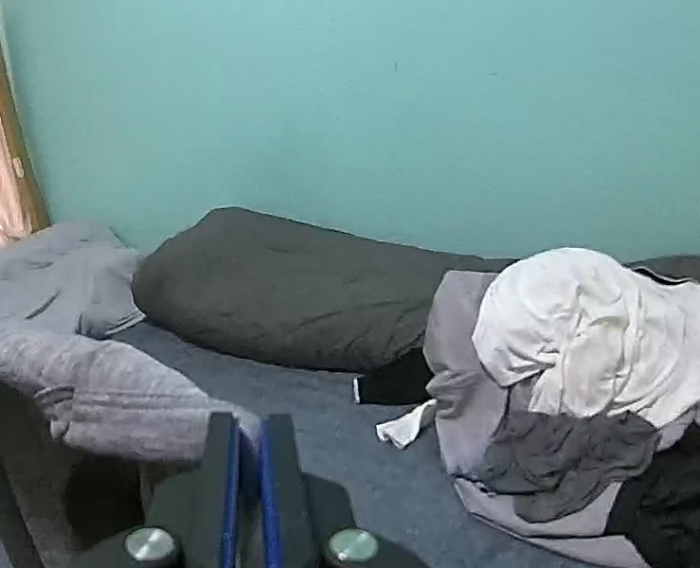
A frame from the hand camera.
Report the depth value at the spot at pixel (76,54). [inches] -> Somewhere near 63.3 inches.
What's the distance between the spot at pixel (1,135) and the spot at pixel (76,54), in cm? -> Somewhere around 46.0 centimetres.
